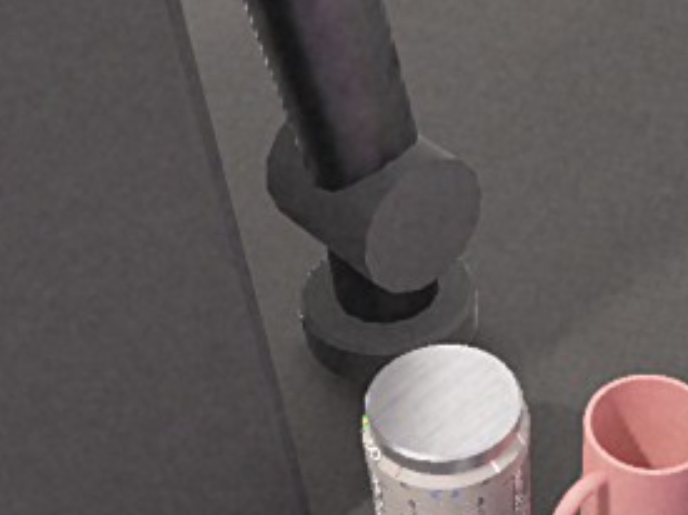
In camera coordinates, the jar at pixel (449, 458) has a depth of 528 millimeters.
The z-distance from the camera to the mug at pixel (634, 496) is 541 millimeters.
Looking at point (454, 471) and point (404, 333), the camera sits closer to point (454, 471).
Of point (644, 291) and point (236, 328), the shallower in depth is point (236, 328).
The camera is separated from point (36, 348) by 459 millimeters.
The scene depth at point (256, 376) is 531 millimeters.
